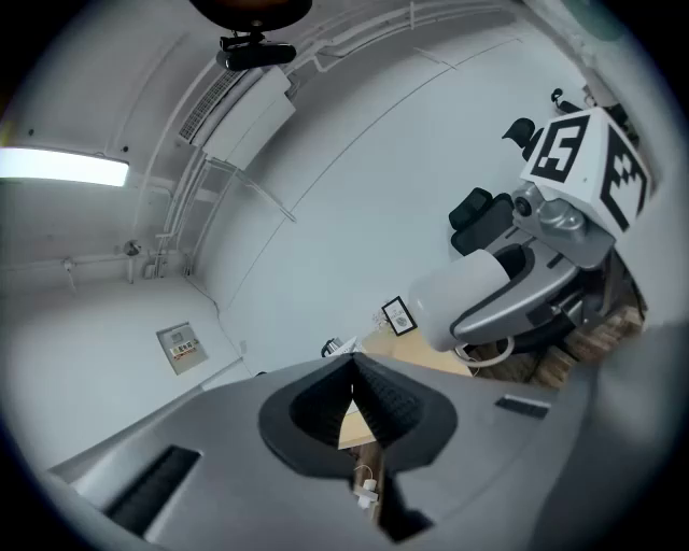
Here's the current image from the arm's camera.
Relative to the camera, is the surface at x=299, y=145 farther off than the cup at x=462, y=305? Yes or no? yes
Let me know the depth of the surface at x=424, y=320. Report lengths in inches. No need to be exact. 5 inches
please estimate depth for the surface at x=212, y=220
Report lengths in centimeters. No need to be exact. 167 centimeters
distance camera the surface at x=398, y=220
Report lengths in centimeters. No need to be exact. 119 centimeters
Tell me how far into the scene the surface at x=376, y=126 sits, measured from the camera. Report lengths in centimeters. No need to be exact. 113 centimeters
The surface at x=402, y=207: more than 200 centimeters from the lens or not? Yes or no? no
